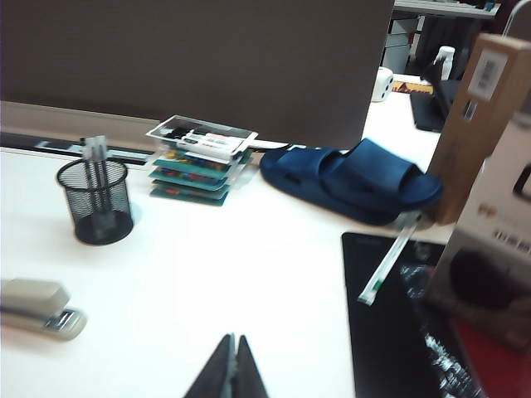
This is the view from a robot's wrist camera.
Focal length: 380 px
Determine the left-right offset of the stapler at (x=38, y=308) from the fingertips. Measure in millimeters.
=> Left by 238 mm.
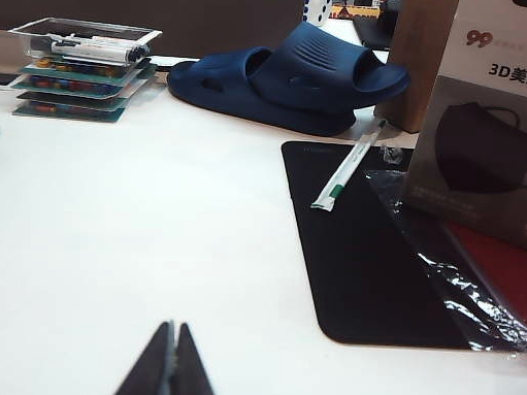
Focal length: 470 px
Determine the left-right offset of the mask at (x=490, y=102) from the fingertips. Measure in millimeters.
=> Right by 208 mm.
